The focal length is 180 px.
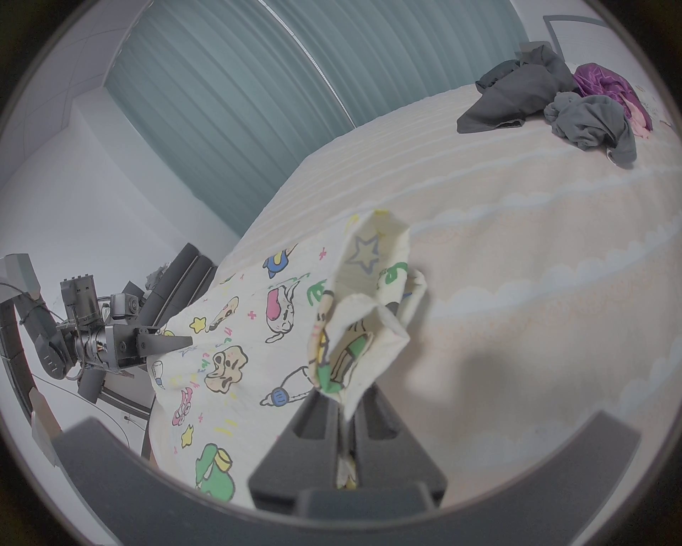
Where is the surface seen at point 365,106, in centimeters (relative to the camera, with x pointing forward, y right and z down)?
(98.8, 16.8, -114.2)

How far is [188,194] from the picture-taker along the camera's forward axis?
1470 mm

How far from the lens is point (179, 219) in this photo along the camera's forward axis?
1400 mm

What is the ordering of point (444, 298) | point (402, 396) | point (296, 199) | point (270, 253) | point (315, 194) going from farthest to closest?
point (296, 199) > point (315, 194) > point (270, 253) > point (444, 298) > point (402, 396)

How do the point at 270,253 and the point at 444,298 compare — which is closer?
the point at 444,298

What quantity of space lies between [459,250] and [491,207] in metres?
0.055

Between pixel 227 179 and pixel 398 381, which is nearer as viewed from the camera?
pixel 398 381

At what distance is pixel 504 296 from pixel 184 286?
194.1cm

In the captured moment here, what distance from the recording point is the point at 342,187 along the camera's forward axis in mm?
314

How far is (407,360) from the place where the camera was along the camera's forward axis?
89 mm

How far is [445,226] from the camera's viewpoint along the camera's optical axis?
5.27 inches

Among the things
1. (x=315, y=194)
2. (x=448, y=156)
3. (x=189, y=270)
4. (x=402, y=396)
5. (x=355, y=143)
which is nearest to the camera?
(x=402, y=396)

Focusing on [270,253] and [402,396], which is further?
[270,253]

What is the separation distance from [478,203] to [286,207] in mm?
421

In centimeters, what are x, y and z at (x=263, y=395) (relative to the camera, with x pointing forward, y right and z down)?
(9.3, -4.7, 7.3)

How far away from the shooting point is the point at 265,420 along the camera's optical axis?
83 millimetres

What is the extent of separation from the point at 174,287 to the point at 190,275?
18.7cm

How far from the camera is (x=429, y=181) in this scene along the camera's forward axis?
18.6 cm

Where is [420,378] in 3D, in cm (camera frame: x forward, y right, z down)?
(8.1, 4.0, 5.3)

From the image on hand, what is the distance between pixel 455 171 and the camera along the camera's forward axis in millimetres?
172

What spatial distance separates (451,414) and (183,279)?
1.958m

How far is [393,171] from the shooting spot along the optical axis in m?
0.250

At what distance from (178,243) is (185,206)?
0.386 meters
